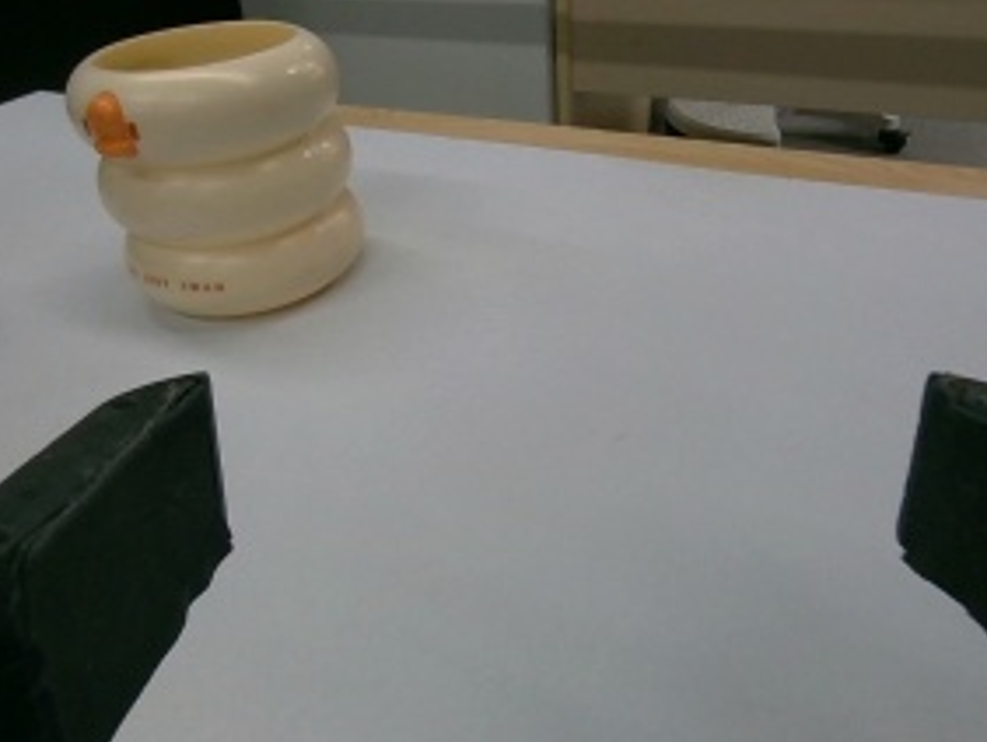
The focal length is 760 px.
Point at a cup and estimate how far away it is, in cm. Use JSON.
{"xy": [225, 166], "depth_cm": 27.9}
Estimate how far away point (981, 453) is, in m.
0.080
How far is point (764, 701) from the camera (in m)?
0.165
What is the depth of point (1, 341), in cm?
31.3
